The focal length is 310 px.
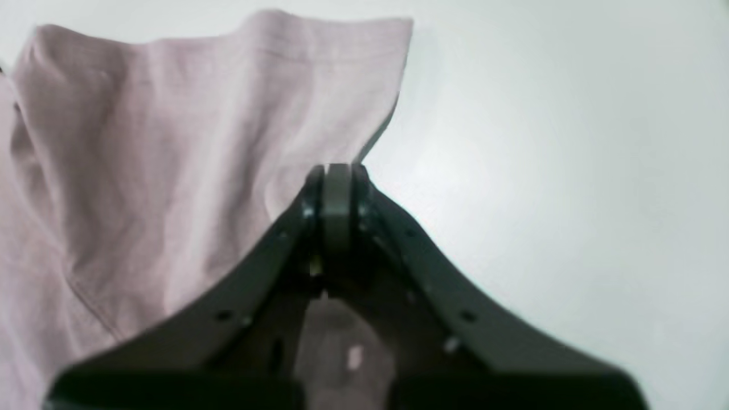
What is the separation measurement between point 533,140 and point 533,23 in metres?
0.040

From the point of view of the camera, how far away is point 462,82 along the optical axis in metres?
0.108

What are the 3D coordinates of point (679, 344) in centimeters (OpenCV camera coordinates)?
(10.1, 4.5, 9.8)

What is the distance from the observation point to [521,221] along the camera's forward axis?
0.342 feet

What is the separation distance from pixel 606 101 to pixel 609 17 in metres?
0.028

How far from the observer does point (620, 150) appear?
10.2cm

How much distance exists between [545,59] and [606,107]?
2.5 centimetres

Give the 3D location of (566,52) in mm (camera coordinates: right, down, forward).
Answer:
(68, -52, 104)

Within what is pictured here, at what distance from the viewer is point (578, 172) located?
10.3 cm

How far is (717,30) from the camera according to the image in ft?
0.325

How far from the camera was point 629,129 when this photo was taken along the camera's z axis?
0.101 metres

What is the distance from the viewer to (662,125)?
100mm

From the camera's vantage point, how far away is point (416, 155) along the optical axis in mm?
110

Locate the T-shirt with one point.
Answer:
(142, 142)
